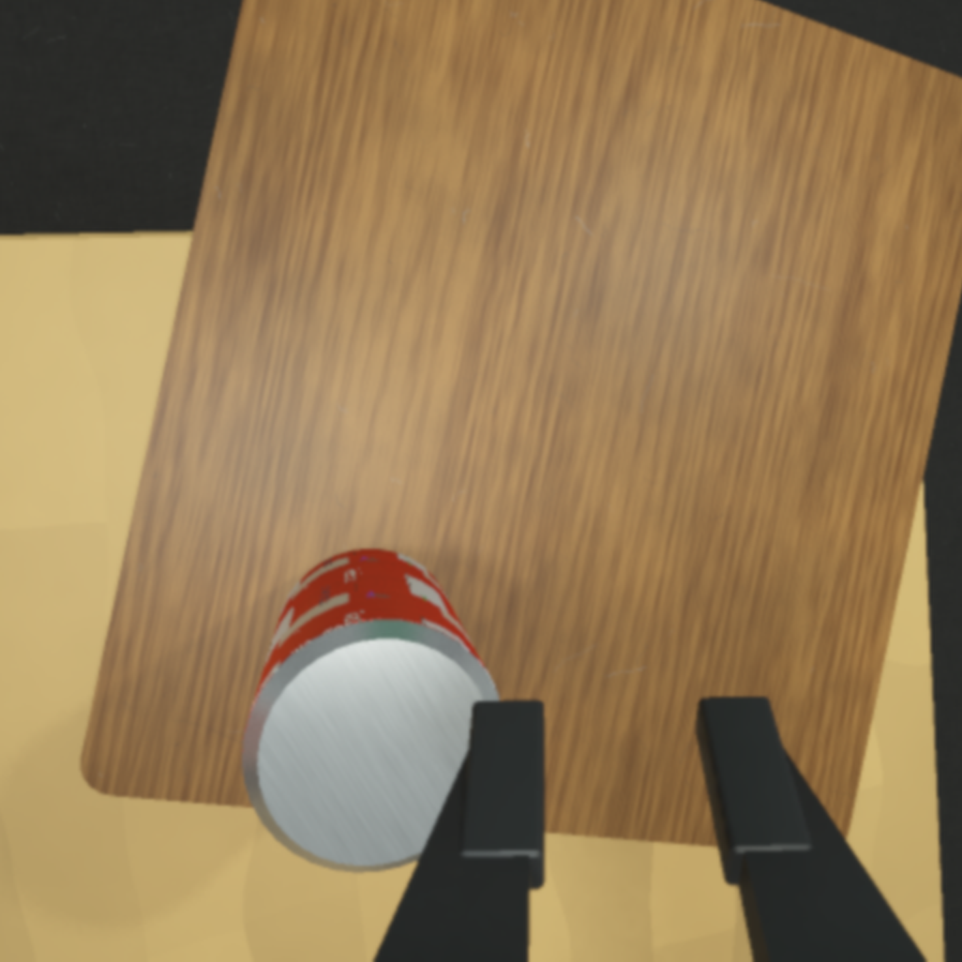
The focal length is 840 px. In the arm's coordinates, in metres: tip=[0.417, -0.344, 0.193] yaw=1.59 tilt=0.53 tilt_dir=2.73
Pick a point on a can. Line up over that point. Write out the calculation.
Can: at (361, 712)
Where the gripper would land: (446, 521)
Gap right in the picture: about -0.036 m
Gap up in the picture: about -0.030 m
Picture right, in the arm's axes = (cos(yaw), sin(yaw)) = (cos(1.59), sin(1.59)) = (-0.019, 1.000)
Picture up, in the arm's axes = (-sin(yaw), cos(yaw)) = (-1.000, -0.019)
Move = gap right * picture right + gap up * picture up = -0.036 * (-0.019, 1.000) + (-0.030) * (-1.000, -0.019) = (0.031, -0.035) m
New position = tip + move = (0.417, -0.344) + (0.031, -0.035) = (0.448, -0.379) m
Distance to move = sqrt(0.031^2 + (-0.035)^2) = 0.047 m
Lined up before moving (within 0.02 m)? 0.047 >= 0.02, so no
